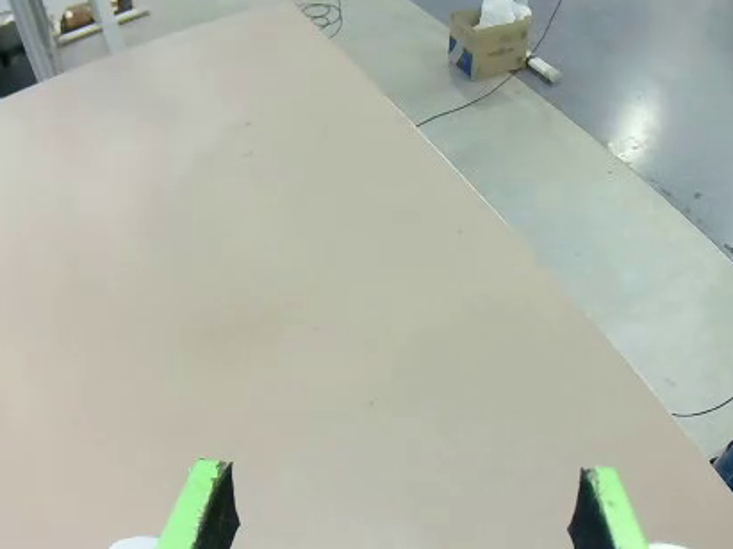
### Pick the farther one: the point at (694, 360) or the point at (466, 41).
(A) the point at (694, 360) (B) the point at (466, 41)
(B) the point at (466, 41)

### What's the distance between the point at (548, 409) and the point at (694, 360)?
(A) 2.63 m (B) 1.31 m
(B) 1.31 m

### Give me the range from the camera to the point at (641, 143).
(A) 4.02 m (B) 2.17 m
(B) 2.17 m

